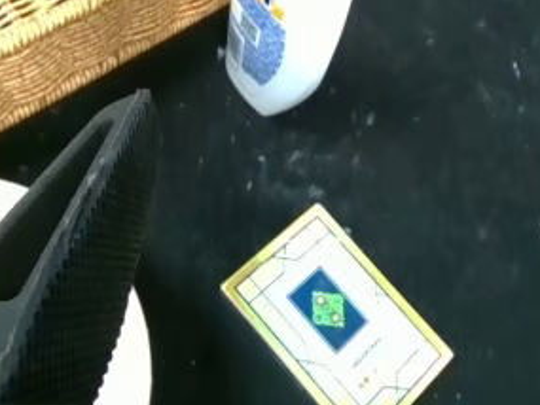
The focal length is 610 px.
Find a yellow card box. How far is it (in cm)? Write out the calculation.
Pixel: (349, 335)
Endpoints: (291, 372), (390, 284)
Span in pixels = √((390 − 291)² + (372 − 284)²) = 132 px
Real span ≈ 6.1 cm
Distance = focal length × real span ÷ span in pixels = 610 × 6.1 ÷ 132 = 28.2 cm
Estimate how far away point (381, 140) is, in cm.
34.0
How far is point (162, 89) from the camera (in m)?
0.325
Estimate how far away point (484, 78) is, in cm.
37.0
